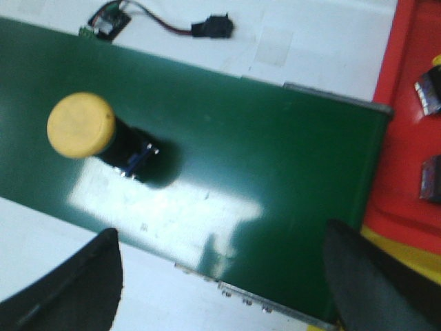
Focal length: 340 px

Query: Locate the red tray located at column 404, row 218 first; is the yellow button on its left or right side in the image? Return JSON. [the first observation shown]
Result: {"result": "left"}
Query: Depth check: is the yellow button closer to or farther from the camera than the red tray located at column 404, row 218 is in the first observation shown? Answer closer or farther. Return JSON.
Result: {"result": "closer"}
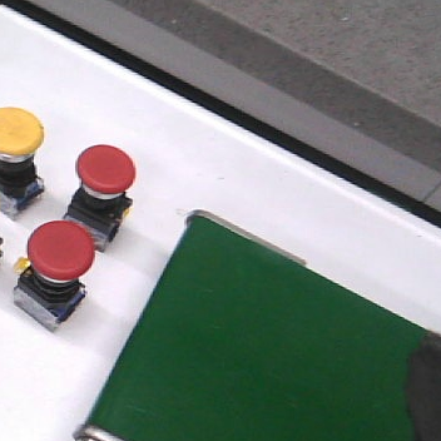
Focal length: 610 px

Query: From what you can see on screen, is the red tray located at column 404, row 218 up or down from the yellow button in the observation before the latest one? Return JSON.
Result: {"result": "down"}
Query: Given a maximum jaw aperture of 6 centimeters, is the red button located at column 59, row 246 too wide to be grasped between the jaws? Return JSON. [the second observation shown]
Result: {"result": false}
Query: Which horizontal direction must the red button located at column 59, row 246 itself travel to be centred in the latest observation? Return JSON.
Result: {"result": "right"}
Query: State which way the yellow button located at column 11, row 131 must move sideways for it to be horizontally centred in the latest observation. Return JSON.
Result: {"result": "right"}
